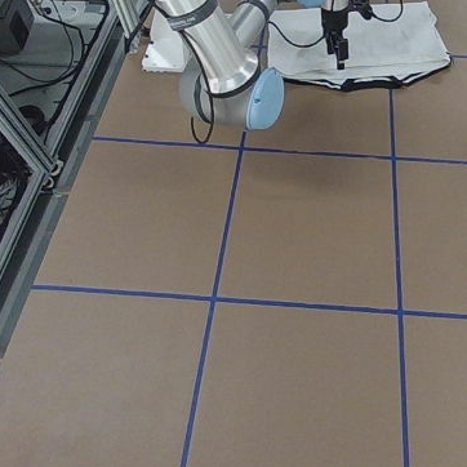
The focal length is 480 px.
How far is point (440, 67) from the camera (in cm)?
141.0
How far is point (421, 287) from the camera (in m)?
1.039
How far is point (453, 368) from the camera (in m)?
0.943
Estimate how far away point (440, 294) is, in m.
1.031
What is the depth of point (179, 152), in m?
1.250
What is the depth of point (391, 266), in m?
1.066
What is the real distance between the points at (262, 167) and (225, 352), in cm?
46.0
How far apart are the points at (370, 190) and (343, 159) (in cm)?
11.2
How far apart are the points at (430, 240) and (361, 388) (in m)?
0.366
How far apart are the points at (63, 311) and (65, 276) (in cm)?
8.0
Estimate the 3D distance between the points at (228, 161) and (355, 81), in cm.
44.4
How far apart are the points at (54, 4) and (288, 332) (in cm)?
266.7
